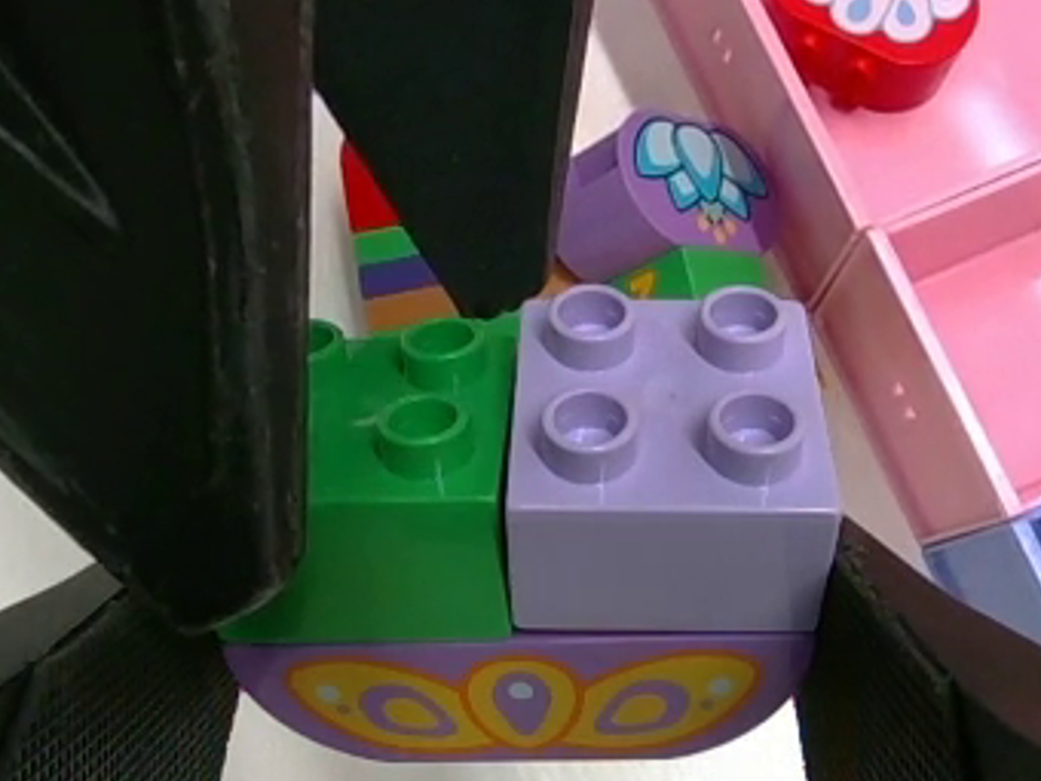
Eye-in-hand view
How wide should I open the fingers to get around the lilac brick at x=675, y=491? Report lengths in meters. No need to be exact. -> 0.03 m
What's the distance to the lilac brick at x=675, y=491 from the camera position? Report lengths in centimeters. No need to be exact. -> 11 cm
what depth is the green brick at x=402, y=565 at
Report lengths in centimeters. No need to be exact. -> 12 cm
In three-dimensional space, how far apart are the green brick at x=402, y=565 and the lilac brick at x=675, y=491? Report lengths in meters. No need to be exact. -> 0.03 m
